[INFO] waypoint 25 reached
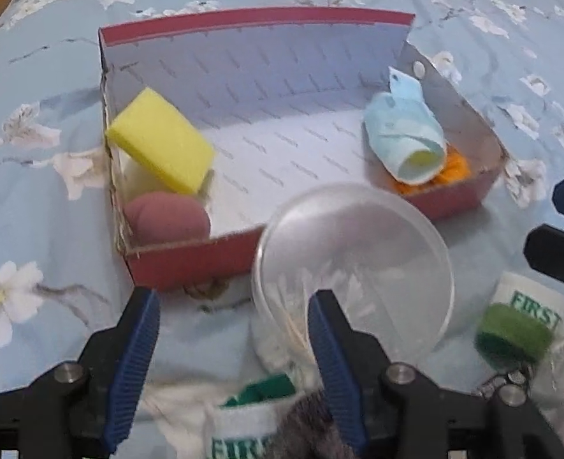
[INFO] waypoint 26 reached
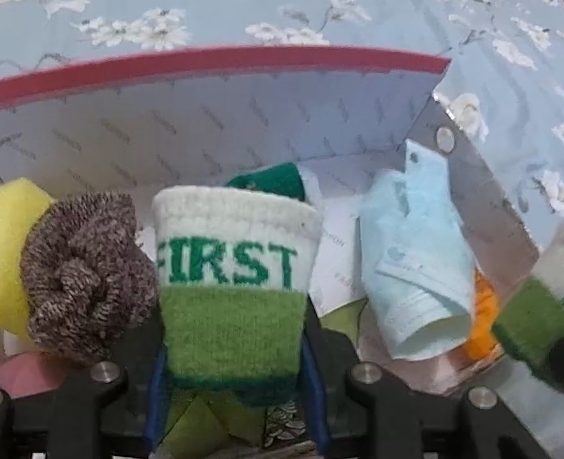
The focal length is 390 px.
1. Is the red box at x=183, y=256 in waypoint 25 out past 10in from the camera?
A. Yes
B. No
B
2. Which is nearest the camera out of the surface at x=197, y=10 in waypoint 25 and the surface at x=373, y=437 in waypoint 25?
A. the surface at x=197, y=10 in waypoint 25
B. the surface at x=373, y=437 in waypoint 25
B
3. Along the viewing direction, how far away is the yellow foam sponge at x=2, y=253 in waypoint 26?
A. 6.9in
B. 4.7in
B
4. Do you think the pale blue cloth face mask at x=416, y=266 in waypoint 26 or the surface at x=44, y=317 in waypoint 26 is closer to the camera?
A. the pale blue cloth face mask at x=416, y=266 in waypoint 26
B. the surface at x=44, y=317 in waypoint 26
B
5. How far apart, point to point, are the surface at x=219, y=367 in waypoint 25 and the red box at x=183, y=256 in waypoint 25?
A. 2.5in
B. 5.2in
A
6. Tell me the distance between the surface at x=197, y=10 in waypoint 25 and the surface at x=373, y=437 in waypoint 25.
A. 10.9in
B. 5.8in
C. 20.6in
C
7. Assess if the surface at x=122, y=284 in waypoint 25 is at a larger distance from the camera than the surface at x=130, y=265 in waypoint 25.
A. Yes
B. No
A
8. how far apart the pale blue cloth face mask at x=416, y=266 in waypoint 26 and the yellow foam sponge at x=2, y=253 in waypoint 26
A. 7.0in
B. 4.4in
A
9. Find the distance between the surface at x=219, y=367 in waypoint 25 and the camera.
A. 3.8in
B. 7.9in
B
